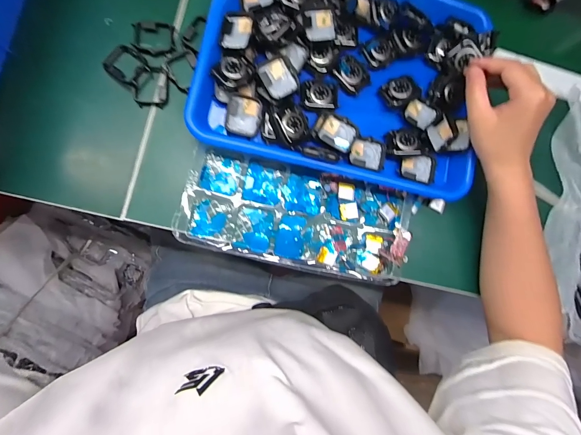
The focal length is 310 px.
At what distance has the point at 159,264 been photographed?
54.3 cm

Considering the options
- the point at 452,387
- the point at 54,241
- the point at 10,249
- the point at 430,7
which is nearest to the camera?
the point at 452,387

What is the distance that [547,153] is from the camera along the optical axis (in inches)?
16.10

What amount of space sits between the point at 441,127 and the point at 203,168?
0.941 feet

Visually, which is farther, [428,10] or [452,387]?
[428,10]

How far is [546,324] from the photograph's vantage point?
327mm

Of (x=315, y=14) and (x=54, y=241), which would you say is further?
(x=54, y=241)

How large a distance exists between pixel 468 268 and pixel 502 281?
1.54 inches

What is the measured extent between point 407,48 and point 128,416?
0.446 m

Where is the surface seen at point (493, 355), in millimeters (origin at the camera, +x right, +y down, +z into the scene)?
(217, 148, 327)

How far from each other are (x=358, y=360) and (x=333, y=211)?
0.165 metres

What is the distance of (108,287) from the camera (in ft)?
2.491

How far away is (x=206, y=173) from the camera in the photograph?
0.348 meters

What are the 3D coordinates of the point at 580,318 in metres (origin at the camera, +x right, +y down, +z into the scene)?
(0.355, 0.124, 0.375)

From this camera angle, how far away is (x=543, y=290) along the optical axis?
0.329 m

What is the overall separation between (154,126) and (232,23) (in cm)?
14.3

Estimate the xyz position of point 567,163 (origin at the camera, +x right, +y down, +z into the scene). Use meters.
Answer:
(0.361, -0.070, 0.399)

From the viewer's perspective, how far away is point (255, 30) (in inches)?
12.77

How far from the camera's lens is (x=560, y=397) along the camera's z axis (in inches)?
10.93

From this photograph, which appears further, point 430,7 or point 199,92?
point 430,7

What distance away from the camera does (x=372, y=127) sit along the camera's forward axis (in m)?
0.364

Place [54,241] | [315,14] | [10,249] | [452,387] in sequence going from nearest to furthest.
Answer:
[452,387]
[315,14]
[10,249]
[54,241]

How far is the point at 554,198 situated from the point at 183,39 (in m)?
0.498
